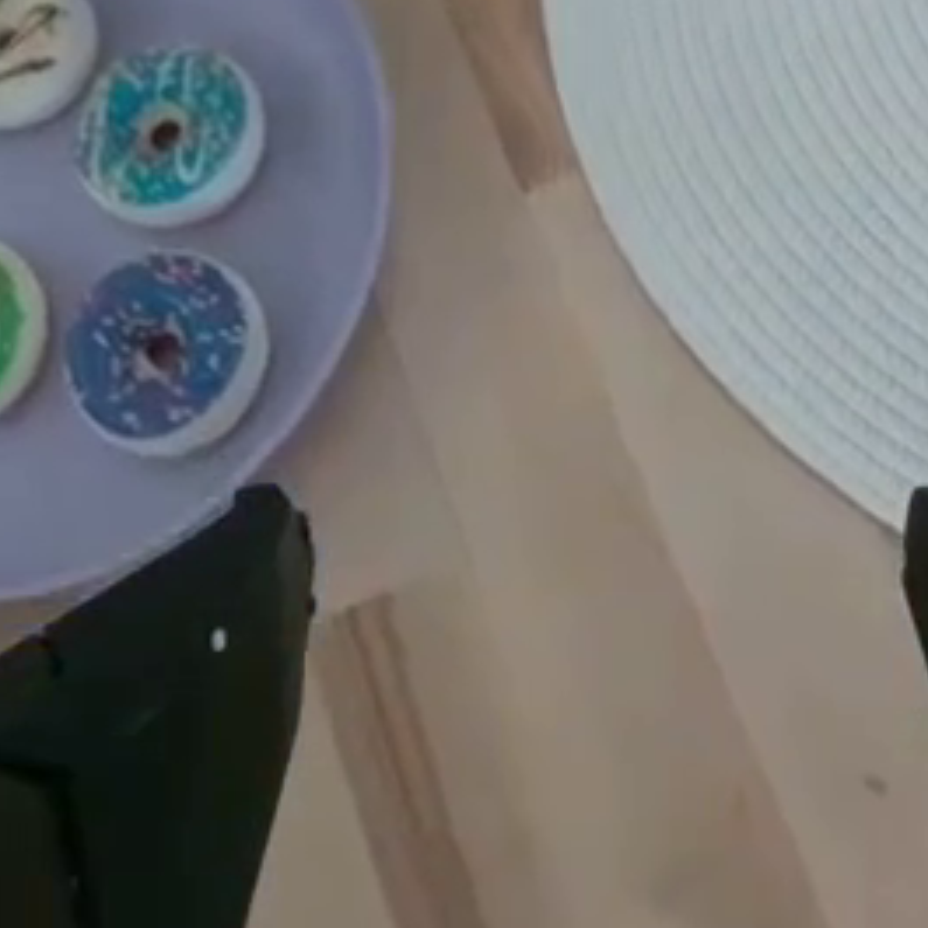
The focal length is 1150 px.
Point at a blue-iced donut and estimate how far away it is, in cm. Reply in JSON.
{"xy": [169, 327], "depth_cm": 27.0}
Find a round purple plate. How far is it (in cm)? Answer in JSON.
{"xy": [5, 509], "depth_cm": 27.1}
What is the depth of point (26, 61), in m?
0.295
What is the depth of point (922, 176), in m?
0.267
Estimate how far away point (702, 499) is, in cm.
25.7
